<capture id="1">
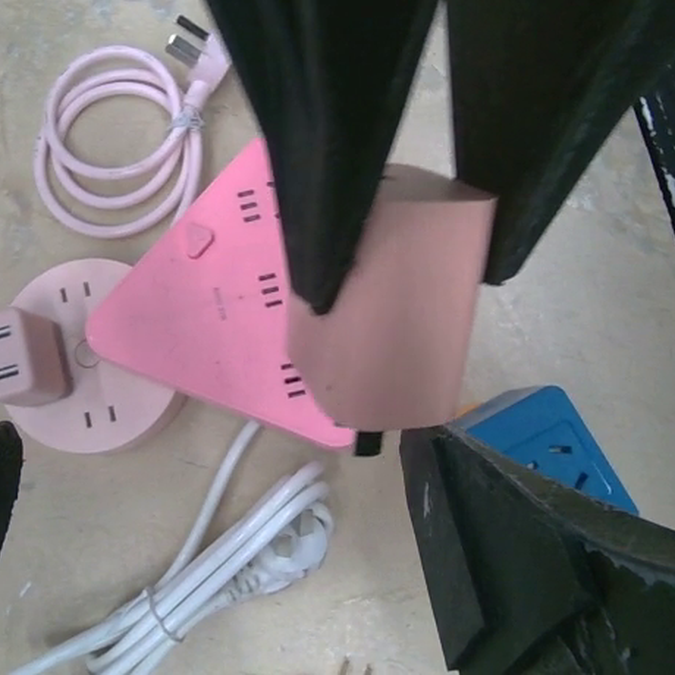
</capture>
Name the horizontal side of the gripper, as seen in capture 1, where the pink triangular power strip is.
left

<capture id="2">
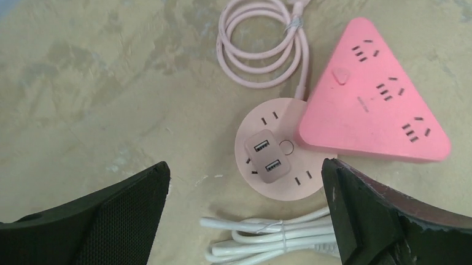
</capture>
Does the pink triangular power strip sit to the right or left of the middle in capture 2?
right

